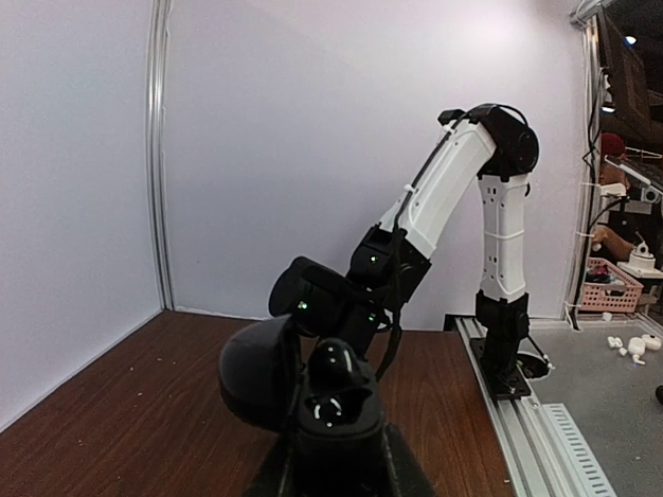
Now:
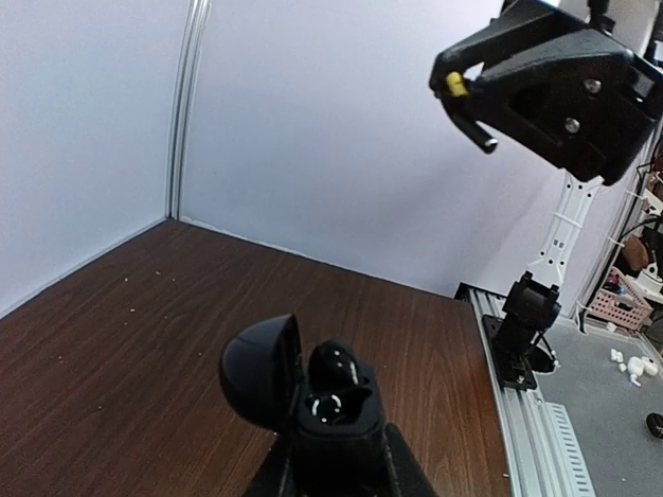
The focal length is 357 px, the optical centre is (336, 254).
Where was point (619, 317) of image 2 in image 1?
[613, 304]
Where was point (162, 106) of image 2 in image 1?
[139, 208]
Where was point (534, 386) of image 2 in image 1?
[528, 392]
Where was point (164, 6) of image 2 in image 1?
[123, 118]
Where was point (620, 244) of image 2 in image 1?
[589, 235]
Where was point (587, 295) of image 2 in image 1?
[572, 293]
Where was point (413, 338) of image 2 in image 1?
[401, 375]
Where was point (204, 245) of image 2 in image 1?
[199, 328]
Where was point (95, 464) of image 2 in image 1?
out of view
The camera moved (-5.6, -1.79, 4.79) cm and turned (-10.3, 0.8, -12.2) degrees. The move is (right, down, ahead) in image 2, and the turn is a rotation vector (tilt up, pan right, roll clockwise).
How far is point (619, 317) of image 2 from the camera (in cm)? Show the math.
Same point in image 1: (613, 304)
Lens distortion: too large to triangulate
Depth by eye ≈ 73.3 cm
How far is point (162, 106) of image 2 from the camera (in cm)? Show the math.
Same point in image 1: (139, 208)
Lens distortion: too large to triangulate
Depth by eye ≈ 66.6 cm
